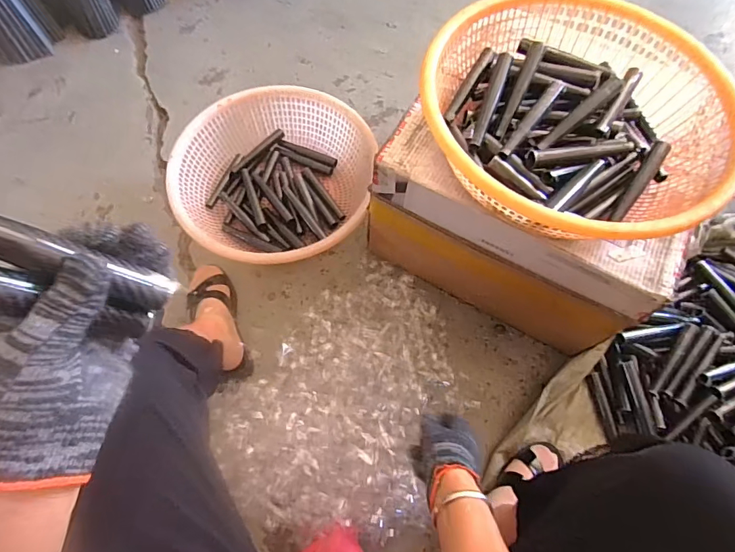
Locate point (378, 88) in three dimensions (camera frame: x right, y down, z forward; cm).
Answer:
(2.8, -47.7, 106.6)

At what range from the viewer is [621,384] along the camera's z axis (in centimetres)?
76.1

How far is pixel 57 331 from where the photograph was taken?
0.740ft

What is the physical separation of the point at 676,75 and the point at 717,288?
439 mm

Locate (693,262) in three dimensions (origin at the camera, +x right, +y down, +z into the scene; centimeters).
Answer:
(65.7, -2.8, 85.7)

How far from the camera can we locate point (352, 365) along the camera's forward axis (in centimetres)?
74.2

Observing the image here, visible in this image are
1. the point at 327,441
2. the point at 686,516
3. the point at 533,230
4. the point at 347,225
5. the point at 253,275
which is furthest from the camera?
the point at 253,275

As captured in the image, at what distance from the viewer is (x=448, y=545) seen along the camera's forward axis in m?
0.403

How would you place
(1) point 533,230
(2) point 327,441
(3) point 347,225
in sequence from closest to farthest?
(1) point 533,230, (2) point 327,441, (3) point 347,225

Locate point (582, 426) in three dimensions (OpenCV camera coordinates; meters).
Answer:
(0.381, 0.267, 0.769)

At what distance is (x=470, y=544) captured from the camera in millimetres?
377

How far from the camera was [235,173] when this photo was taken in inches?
36.42

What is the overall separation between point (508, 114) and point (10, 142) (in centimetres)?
110.2

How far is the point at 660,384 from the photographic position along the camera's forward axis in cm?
75.4

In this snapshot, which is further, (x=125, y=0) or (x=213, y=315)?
(x=125, y=0)

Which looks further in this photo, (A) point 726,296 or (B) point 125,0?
(B) point 125,0

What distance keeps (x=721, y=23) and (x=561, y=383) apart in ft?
3.829

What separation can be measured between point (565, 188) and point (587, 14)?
0.297 meters

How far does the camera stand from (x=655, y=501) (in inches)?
13.96

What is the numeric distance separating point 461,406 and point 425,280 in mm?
245

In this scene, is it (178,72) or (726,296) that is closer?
(726,296)

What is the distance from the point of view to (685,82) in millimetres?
584

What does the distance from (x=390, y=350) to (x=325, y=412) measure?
16.1 cm
